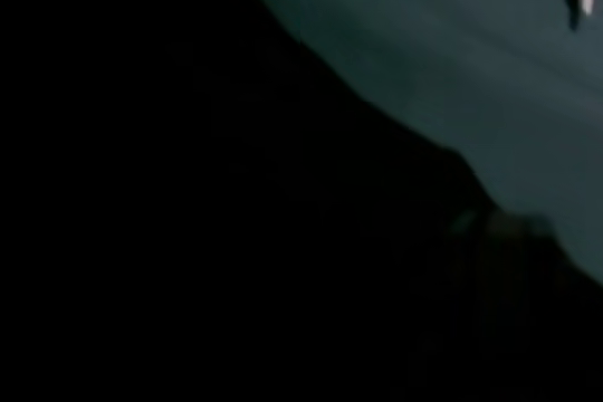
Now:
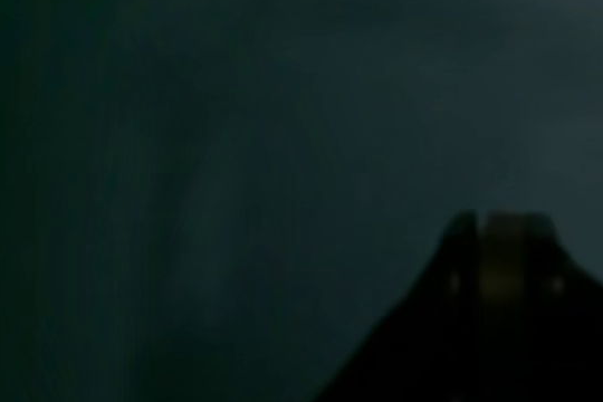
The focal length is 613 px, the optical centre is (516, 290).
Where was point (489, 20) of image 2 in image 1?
[459, 84]
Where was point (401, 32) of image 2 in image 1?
[391, 78]
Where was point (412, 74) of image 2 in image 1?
[397, 113]
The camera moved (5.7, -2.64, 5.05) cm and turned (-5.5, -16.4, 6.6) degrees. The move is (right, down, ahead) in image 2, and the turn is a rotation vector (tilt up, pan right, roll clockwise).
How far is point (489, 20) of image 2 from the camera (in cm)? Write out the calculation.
Match in image 1: (459, 84)
Lens distortion: small
Without the rotation = (459, 84) rotated by (5.5, 16.4, -6.6) degrees = (609, 12)
Disparity in x = 609 - 489 = 120 px
Pixels from centre = 609 - 516 = 93 px
Depth = (focal length × move right - pixels from centre × move ahead) / disparity = (613 × 5.7 - 93 × 5.05) / 120 = (3494.1 - 469.65) / 120 = 3024.45 / 120 = 25.2 cm
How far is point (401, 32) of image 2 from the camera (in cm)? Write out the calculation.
Match in image 1: (391, 78)
Lens distortion: small
Without the rotation = (391, 78) rotated by (5.5, 16.4, -6.6) degrees = (539, 21)
Disparity in x = 539 - 401 = 138 px
Pixels from centre = 539 - 516 = 23 px
Depth = (focal length × move right - pixels from centre × move ahead) / disparity = (613 × 5.7 - 23 × 5.05) / 138 = (3494.1 - 116.15) / 138 = 3377.95 / 138 = 24.5 cm
